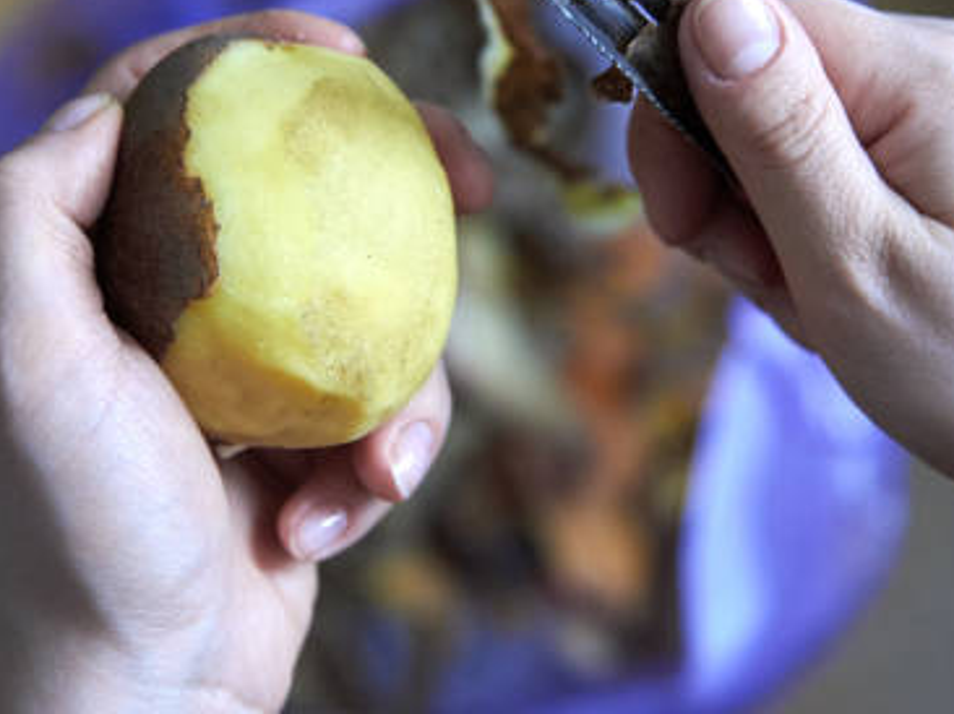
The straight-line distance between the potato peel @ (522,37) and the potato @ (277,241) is 81 mm.
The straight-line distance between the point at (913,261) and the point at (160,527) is 151 mm.
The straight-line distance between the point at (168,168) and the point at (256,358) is 39 mm.
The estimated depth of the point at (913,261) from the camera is 354 mm.
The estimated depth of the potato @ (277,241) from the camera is 351 mm.
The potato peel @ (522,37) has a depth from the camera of 403 mm.
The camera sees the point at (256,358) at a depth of 354 mm.
